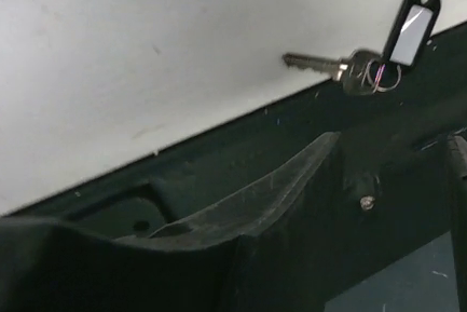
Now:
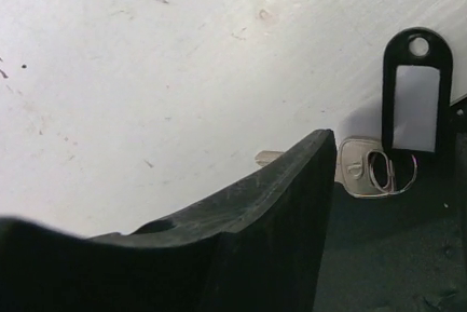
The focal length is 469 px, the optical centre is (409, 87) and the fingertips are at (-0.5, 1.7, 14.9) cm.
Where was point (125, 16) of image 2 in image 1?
out of view
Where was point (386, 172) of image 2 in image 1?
[378, 75]
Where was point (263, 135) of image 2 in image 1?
[296, 36]
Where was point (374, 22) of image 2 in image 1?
out of view
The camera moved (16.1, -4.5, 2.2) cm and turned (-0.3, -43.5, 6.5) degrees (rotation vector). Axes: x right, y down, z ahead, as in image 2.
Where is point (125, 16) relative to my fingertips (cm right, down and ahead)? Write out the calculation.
Same point in image 1: out of view, so can't triangulate
Depth ≈ 16.6 cm
Right of the camera = (x − centre x) × depth / focal length = (125 − 409) × 16.6 / 469 = -10.1 cm
Down from the camera = (y − centre y) × depth / focal length = (16 − 87) × 16.6 / 469 = -2.5 cm
From the fingertips = (right, down, depth) − fingertips = (-10.1, -2.5, 16.6) − (-0.5, 1.7, 14.9) = (-9.6, -4.2, 1.7) cm
Would the fingertips close on that exact spot? no
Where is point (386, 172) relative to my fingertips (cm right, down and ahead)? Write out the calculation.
Same point in image 1: (378, 75)
Lens distortion: small
Corrected for the turn = (378, 75) rotated by (0.3, 43.5, -6.5) degrees = (796, 48)
Parallax in x = 796 − 386 = 410 px
Pixels from centre = 796 − 409 = 387 px
Depth = (focal length × move right − pixels from centre × move ahead) / parallax = (469 × 16.1 − 387 × 2.2) / 410 = (7550.9 − 851.4) / 410 = 6699.5 / 410 = 16.3 cm
Right of the camera = (x − centre x) × depth / focal length = (386 − 409) × 16.3 / 469 = -0.8 cm
Down from the camera = (y − centre y) × depth / focal length = (172 − 87) × 16.3 / 469 = 3.0 cm
From the fingertips = (right, down, depth) − fingertips = (-0.8, 3.0, 16.3) − (-0.5, 1.7, 14.9) = (-0.3, 1.3, 1.4) cm
Would the fingertips close on that exact spot? no
